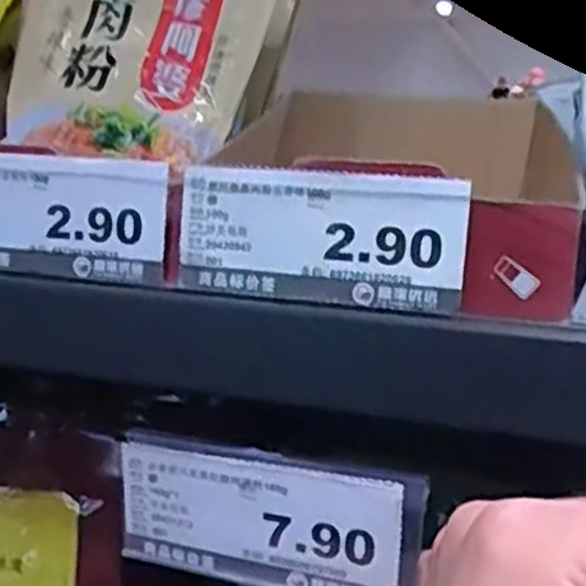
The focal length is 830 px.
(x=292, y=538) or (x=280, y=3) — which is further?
(x=280, y=3)

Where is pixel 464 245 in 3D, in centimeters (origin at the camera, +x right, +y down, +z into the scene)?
(5.1, -1.4, 25.0)

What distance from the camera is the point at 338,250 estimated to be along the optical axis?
25.8 centimetres

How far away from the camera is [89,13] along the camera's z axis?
364 mm

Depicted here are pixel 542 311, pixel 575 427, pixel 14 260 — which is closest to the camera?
pixel 575 427

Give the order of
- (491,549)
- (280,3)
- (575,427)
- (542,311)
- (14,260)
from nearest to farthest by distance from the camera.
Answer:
1. (491,549)
2. (575,427)
3. (542,311)
4. (14,260)
5. (280,3)

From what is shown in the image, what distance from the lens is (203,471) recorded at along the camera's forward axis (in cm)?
26.3

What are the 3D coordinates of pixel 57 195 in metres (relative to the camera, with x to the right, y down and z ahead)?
(-0.080, -0.033, 0.281)

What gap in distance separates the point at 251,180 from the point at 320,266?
0.117 feet

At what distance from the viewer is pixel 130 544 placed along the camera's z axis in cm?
27.4

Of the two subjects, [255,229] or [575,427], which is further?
[255,229]

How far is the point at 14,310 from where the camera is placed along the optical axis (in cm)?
26.0

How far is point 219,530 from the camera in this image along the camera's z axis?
10.40 inches

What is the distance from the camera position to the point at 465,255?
9.86 inches

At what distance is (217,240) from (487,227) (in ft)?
0.277

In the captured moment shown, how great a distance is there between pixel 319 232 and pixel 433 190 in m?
0.037

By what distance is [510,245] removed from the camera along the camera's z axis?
0.254 m

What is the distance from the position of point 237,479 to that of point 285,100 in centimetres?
23.2

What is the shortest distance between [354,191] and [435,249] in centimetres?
3.0

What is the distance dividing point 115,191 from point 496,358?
0.133 meters

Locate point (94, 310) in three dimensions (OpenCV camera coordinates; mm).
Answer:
(-62, 5, 256)

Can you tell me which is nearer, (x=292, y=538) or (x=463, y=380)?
(x=463, y=380)

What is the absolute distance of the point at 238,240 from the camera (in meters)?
0.268
